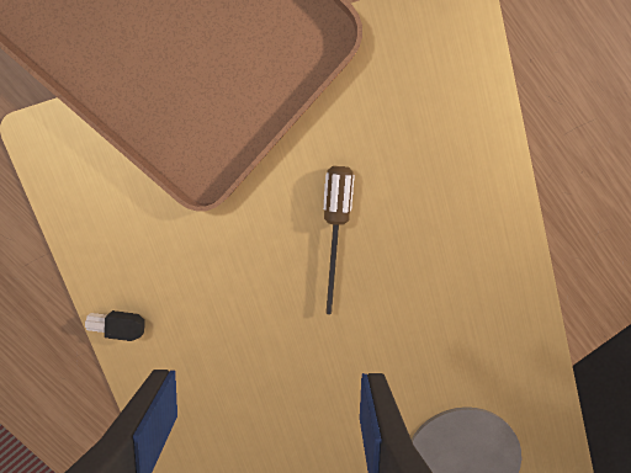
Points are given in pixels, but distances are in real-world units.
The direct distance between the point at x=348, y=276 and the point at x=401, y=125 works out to 5 inches.
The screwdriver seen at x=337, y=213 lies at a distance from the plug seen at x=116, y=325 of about 7 inches.
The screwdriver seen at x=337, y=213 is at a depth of 13 inches.
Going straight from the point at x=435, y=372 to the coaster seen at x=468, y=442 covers 3 inches.
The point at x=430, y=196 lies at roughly 14 inches from the camera.
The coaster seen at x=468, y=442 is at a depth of 15 inches.
